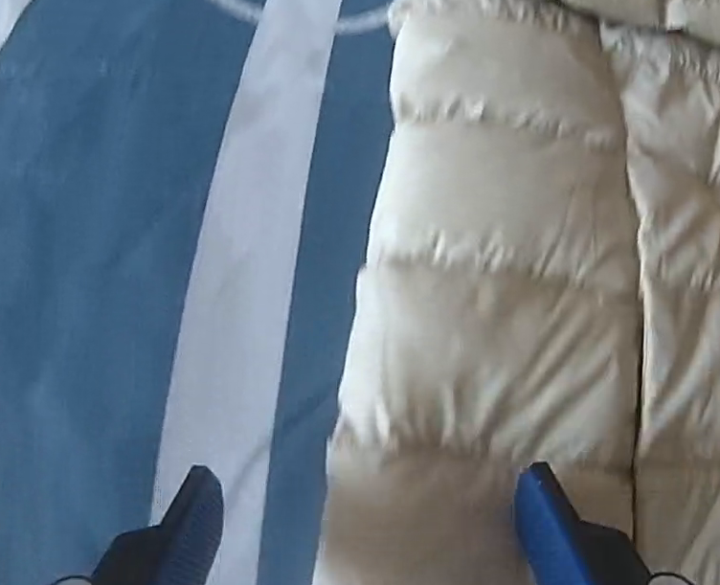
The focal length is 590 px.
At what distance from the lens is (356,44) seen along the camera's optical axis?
0.638 feet

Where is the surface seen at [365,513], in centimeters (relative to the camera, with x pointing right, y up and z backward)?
(0.1, -4.4, -11.4)

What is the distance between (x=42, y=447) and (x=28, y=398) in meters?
0.014

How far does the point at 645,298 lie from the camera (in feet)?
0.459

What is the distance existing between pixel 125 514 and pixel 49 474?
24 millimetres

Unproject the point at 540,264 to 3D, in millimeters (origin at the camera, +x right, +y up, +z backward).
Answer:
(45, 7, -143)

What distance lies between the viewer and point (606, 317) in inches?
5.40

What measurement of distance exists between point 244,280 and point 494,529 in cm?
9.0

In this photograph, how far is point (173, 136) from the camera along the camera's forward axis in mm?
173

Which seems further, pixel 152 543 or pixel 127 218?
pixel 127 218

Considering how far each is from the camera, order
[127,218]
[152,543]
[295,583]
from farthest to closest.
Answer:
[127,218] → [295,583] → [152,543]

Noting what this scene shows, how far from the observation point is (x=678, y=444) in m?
0.127

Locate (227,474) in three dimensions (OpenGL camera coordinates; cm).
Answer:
(-3.3, -4.4, -13.7)

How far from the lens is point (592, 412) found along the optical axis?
0.417 ft

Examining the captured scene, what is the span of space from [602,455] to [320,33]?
0.535ft

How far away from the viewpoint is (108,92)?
179mm

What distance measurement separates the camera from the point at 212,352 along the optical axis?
5.84 inches

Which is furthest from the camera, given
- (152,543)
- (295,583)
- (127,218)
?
(127,218)

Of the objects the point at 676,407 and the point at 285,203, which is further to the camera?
the point at 285,203

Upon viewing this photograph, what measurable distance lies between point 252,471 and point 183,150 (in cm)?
9.7

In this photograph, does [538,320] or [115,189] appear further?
[115,189]

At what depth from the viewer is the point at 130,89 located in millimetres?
180
